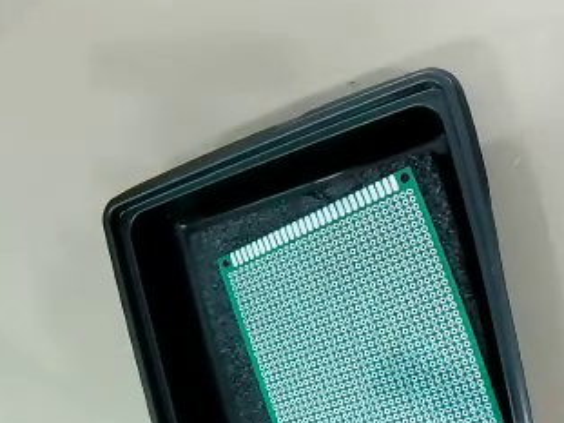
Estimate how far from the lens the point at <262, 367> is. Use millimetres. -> 227 mm
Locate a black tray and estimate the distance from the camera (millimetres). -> <162, 391>, 230 mm
